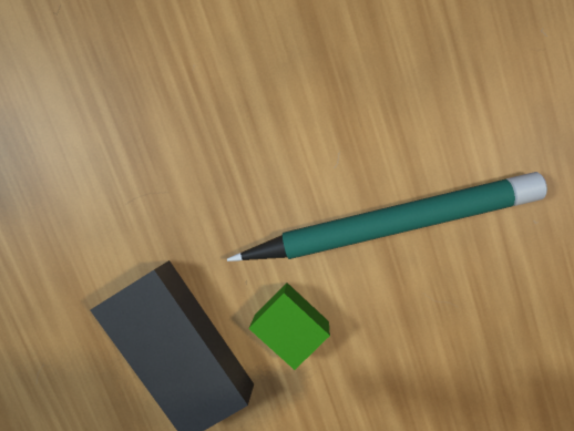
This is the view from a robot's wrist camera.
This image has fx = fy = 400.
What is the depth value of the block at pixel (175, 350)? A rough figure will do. 189 millimetres
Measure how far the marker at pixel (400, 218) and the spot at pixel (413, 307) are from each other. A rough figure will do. 49 millimetres
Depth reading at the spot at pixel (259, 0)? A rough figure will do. 186 millimetres
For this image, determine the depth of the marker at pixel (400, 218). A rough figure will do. 179 millimetres
